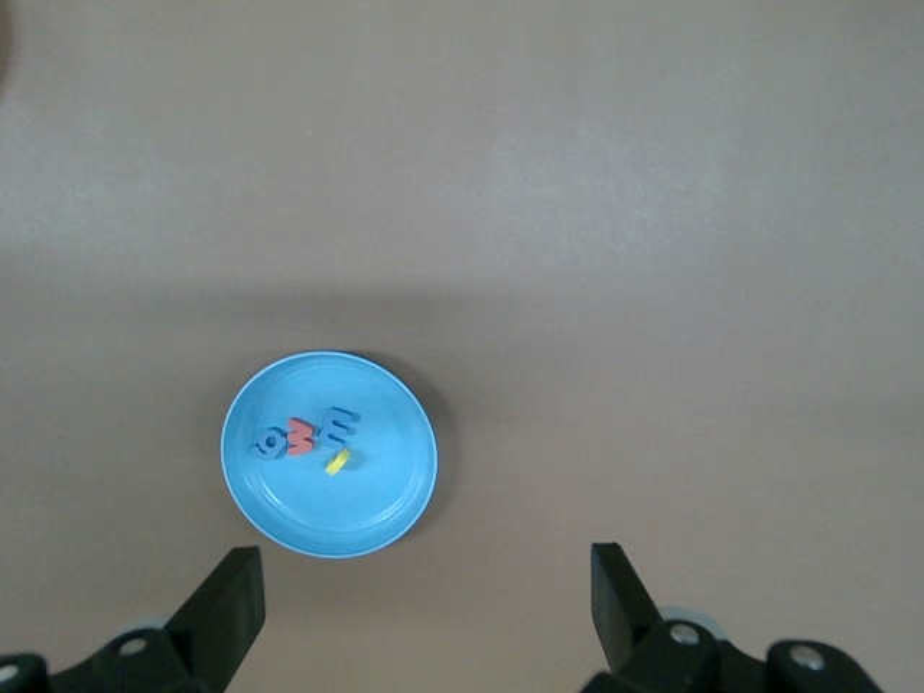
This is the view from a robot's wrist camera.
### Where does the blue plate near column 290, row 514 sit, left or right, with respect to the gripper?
Left!

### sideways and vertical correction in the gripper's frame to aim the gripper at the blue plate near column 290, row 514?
Go 0.153m left and 0.141m down.

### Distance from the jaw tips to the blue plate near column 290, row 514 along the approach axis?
Around 0.358m to go.

